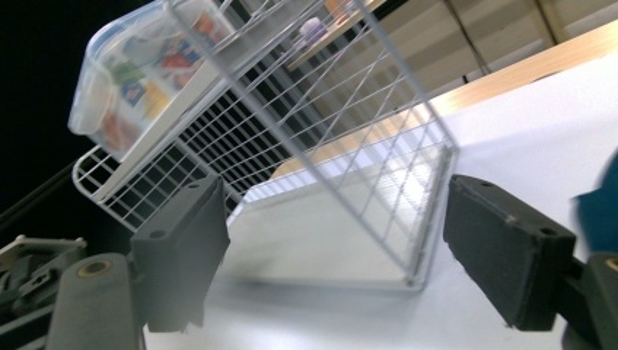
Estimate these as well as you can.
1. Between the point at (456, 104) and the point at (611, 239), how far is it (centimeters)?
~28.7 centimeters.
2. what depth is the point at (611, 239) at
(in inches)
~6.2 inches.
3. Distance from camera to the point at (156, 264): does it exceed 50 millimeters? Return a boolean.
True
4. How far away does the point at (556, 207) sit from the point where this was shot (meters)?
~0.196 meters.
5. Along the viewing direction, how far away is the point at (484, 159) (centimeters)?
~27.1 centimeters.
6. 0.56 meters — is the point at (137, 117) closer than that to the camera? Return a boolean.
True
